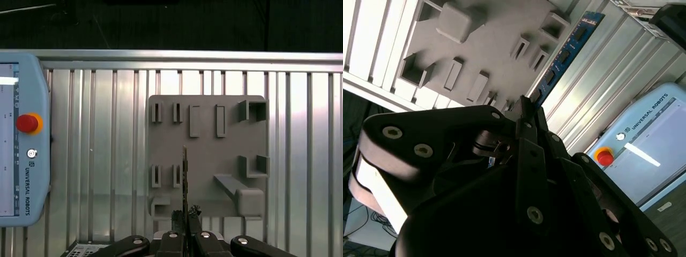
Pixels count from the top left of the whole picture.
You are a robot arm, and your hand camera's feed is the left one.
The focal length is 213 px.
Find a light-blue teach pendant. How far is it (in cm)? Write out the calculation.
Pixel: (24, 139)
Edge pixels: (25, 53), (25, 226)
Apparent size = 226 - 53 = 173 px
True size: about 29.0 cm
Depth = focal length * true size / apparent size = 213 * 29.0 / 173 = 35.7 cm
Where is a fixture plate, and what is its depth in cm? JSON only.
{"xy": [206, 161], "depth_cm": 37.6}
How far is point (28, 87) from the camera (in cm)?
35.2
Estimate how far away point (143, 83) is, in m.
0.386
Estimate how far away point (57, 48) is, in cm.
118.6
